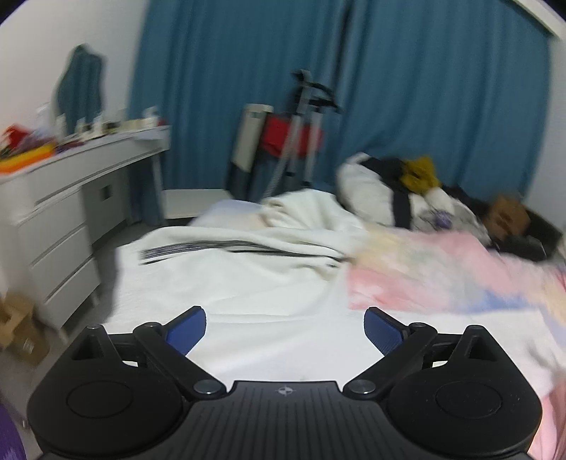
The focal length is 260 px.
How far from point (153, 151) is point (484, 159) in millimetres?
2312

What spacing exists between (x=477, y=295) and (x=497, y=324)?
0.11m

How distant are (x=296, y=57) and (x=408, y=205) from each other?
1.18m

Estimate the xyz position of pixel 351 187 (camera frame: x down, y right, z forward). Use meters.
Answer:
(-0.296, 0.328, 1.333)

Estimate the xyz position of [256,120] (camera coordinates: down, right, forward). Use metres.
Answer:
(-0.644, -0.164, 1.263)

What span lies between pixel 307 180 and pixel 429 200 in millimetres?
698

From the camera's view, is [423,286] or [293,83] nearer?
[423,286]

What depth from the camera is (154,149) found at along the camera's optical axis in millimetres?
1464

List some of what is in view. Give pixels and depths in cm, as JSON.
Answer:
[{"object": "pastel bedspread", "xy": [442, 283], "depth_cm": 59.5}, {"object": "tripod", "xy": [314, 141], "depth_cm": 142.0}, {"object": "white knitted garment", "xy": [247, 283], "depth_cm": 44.3}]

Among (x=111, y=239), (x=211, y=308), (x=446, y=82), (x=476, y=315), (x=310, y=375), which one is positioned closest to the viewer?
(x=310, y=375)

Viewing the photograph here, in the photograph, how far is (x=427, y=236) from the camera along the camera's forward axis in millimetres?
799

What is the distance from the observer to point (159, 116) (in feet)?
5.51

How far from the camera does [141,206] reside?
1.92 metres

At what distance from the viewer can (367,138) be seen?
1589 mm

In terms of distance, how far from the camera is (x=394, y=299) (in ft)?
1.74

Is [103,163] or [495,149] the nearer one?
[103,163]

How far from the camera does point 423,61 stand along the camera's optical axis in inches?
49.50

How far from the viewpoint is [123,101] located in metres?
1.58
